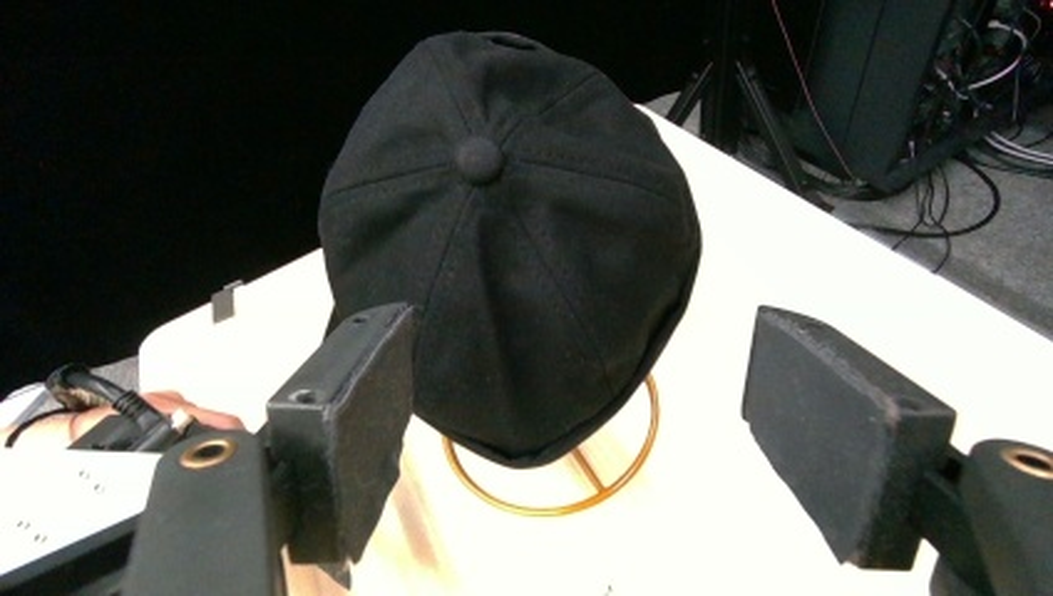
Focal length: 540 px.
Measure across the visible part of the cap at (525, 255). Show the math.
Physical span ≈ 16.1 cm
Opposite edges: (353, 126), (656, 354)
Apparent span = √((656 - 353)² + (354 - 126)²) = 379 px
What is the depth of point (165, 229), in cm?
107.3
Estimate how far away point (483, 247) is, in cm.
19.0
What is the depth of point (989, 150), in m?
1.41
